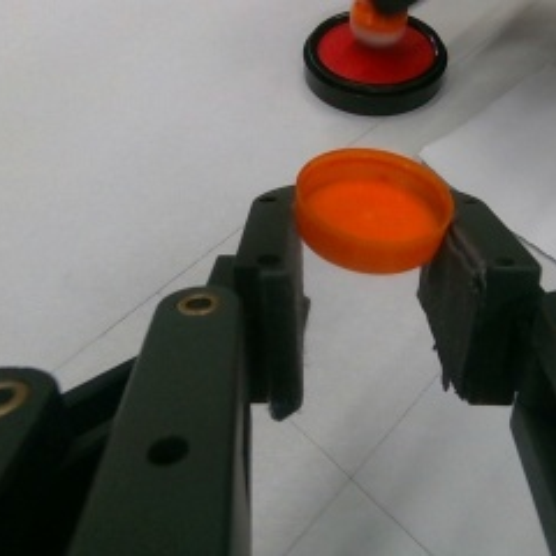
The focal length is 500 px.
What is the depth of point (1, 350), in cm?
16.5
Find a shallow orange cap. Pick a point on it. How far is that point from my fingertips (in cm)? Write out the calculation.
Where the fingertips would meet: pixel (351, 256), depth ≈ 10.8 cm
Shallow orange cap: pixel (374, 207), depth ≈ 10.6 cm
Forward = object depth - fingertip depth = 10.6 - 10.8 = -0.2 cm
Right of the fingertips ≈ 0.5 cm
Down from the fingertips ≈ -1.0 cm
Total distance = √(forward² + right² + down²) = √((-0.2)² + 0.5² + (-1.0)²) = 1.1 cm
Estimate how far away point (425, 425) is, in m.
0.154
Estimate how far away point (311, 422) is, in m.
0.154
